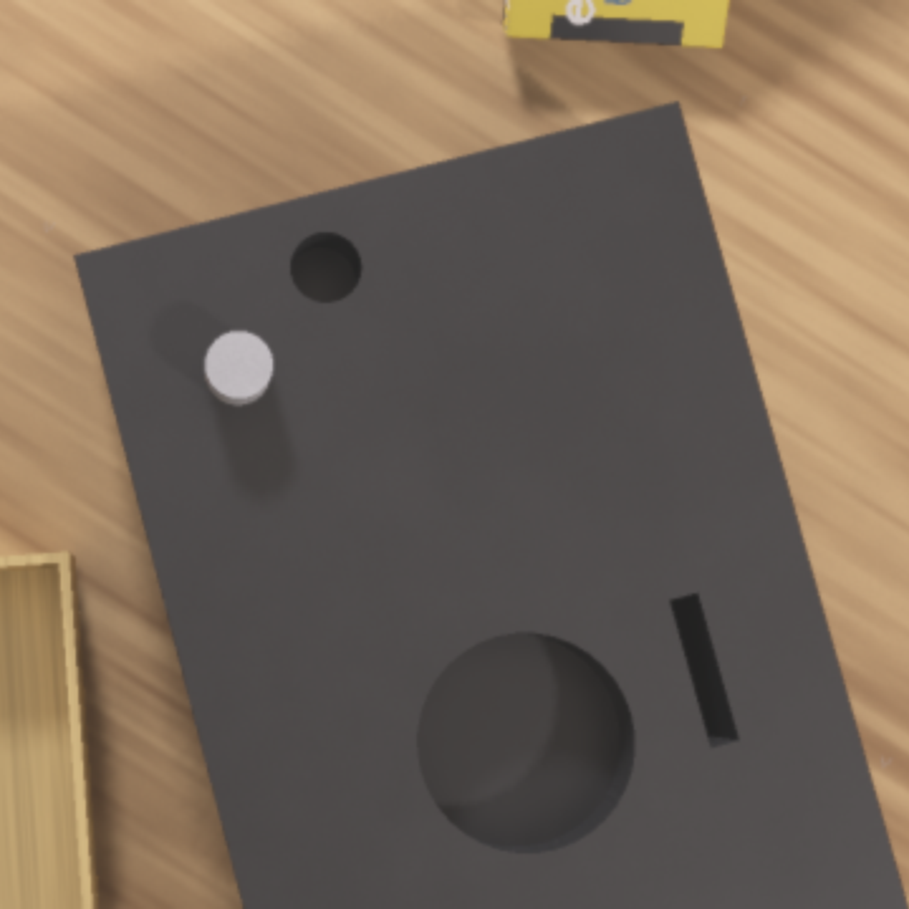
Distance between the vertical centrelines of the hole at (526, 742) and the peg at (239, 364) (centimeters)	9.4
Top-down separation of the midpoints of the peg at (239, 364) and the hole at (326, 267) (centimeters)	2.8
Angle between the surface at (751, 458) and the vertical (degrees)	90
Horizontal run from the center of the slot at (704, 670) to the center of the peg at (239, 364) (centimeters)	11.2
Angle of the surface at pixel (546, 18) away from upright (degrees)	60
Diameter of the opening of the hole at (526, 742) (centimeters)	4.4
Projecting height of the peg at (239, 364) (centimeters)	1.2
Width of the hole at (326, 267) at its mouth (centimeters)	1.5
